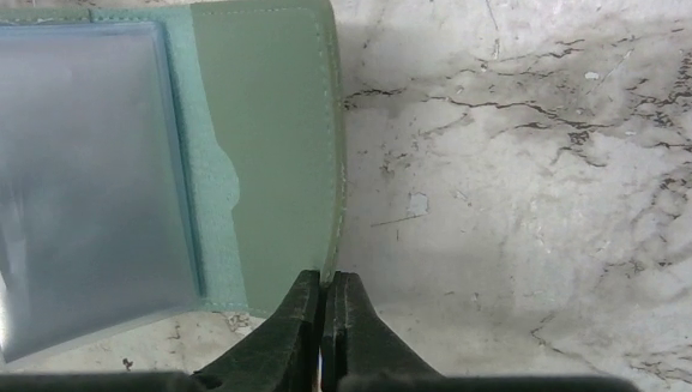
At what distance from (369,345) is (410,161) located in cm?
8.7

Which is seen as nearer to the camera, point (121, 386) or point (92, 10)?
point (121, 386)

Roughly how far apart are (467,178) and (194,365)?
0.125 meters

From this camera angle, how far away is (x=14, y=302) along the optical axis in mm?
151

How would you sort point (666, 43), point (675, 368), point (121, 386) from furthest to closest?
point (675, 368) → point (666, 43) → point (121, 386)

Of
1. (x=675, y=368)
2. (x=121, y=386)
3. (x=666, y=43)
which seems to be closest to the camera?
(x=121, y=386)

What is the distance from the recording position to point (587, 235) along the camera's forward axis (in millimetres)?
162

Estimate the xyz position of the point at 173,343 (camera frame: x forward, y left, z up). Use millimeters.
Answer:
(198, 66, -57)

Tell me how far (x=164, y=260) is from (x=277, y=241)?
0.037m

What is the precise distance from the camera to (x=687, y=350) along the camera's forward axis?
0.543ft

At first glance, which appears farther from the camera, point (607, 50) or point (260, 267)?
point (260, 267)

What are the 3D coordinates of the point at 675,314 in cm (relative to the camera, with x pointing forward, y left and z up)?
(16.3, -10.7, -3.8)

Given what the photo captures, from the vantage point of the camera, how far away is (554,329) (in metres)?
0.171

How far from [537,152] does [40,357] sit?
0.553 ft

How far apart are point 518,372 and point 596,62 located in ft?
0.341

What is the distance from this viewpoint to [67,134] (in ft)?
0.494

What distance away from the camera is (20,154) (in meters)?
0.147

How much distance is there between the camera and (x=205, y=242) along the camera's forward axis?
0.571 feet

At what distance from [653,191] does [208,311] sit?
0.502ft

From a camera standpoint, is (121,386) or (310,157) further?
(310,157)

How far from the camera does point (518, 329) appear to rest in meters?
0.173

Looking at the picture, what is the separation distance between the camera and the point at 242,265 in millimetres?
173

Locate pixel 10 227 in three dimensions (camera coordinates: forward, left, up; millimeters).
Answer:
(148, 96, -9)
